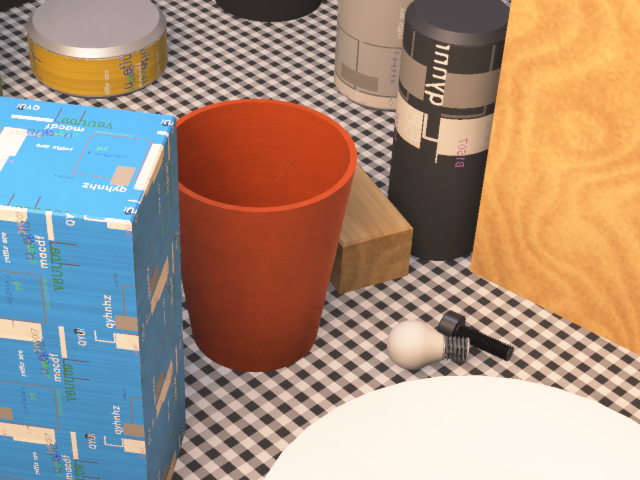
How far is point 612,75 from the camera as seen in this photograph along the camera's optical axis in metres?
0.539

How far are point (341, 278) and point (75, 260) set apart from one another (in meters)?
0.227

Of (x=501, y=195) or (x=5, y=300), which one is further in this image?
(x=501, y=195)

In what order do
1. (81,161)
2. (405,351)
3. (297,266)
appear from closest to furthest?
(81,161)
(297,266)
(405,351)

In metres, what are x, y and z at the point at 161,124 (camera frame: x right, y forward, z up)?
(-0.056, 0.447, 0.041)

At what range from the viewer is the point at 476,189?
627 millimetres

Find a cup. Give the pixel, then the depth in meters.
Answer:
[254, 251], 0.527 meters

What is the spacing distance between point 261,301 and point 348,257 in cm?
7.9

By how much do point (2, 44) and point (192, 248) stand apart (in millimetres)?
334

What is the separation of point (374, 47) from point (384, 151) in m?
0.062

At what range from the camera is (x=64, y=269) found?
41.8 centimetres

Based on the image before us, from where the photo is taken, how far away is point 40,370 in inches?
17.67

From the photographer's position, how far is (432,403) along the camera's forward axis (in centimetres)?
55.6

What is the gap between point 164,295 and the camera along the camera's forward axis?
47.0cm

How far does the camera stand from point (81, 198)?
0.410 m

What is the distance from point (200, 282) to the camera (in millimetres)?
553

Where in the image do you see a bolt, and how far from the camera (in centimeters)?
(476,339), 59.5 centimeters

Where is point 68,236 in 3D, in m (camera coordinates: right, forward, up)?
(-0.082, 0.409, 0.001)

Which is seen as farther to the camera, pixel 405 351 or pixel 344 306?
pixel 344 306
